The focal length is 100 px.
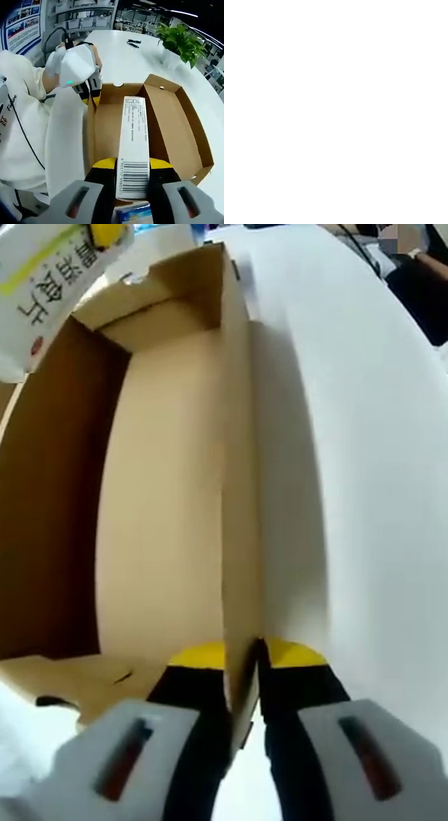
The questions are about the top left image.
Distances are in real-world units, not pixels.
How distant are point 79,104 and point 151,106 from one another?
0.240 metres

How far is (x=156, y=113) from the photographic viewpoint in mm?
226

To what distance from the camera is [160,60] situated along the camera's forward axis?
62.4 centimetres

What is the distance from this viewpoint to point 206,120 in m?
0.337

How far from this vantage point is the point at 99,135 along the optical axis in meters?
0.280

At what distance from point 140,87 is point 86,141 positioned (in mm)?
227

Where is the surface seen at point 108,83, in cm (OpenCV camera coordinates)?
(-1.2, -7.9, 27.1)

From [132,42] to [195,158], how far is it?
103.6cm

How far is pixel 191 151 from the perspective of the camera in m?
0.191

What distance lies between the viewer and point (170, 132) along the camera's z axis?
205mm

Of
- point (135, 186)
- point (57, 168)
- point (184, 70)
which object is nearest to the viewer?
point (135, 186)

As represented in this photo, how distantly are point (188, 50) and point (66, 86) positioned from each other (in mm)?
649

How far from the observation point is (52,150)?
9.67 inches

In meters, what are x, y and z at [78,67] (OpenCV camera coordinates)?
(-0.058, -0.072, 0.149)

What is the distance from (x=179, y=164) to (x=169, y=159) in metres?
0.037

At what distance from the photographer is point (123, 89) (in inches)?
11.50

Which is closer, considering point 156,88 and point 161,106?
point 161,106

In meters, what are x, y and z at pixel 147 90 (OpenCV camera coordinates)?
(0.100, -0.062, 0.268)

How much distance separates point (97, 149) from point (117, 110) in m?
0.139

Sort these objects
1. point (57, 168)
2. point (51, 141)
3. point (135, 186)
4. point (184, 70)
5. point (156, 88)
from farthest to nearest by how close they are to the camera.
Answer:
point (184, 70) > point (156, 88) > point (51, 141) > point (57, 168) > point (135, 186)

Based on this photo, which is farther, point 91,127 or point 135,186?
point 91,127

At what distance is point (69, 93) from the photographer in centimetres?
37.0

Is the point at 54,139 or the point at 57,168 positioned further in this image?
the point at 54,139
